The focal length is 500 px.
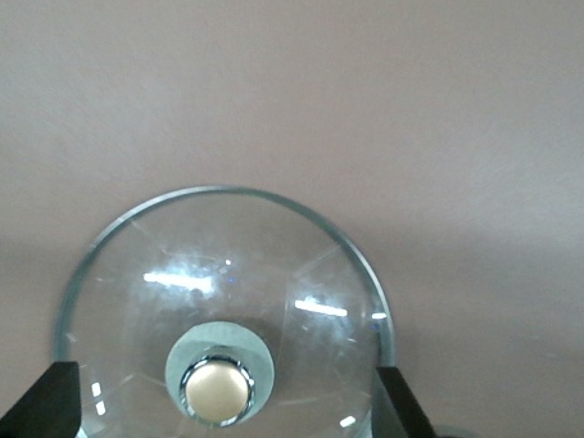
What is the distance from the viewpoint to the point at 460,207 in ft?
1.192

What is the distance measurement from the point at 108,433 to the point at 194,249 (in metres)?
0.148

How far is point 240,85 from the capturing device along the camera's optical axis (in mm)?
343

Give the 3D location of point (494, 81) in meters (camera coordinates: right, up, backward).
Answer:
(0.143, 0.097, -0.358)

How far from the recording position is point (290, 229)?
1.159 feet

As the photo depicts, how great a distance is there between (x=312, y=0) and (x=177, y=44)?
0.323ft

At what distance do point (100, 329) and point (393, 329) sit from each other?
0.209 m

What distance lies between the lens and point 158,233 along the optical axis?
34.6cm

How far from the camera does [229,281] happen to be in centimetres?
35.3

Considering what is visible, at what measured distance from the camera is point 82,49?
33.1cm

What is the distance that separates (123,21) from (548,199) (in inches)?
12.85

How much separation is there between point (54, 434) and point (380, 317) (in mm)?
266

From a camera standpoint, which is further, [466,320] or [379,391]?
[466,320]

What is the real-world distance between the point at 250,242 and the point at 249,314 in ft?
0.169

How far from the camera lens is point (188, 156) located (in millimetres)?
344

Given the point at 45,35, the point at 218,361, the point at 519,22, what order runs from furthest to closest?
the point at 519,22 → the point at 45,35 → the point at 218,361

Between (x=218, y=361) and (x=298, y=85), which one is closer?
(x=218, y=361)

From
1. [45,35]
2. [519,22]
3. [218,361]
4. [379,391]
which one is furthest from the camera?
[519,22]

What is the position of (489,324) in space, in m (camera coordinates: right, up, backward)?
(0.143, -0.076, -0.373)

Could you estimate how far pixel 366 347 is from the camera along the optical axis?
0.364 m

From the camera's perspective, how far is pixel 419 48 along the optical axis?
0.351m

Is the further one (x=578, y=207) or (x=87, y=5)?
(x=578, y=207)

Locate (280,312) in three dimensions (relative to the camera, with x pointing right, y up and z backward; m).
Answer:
(-0.009, -0.067, -0.358)
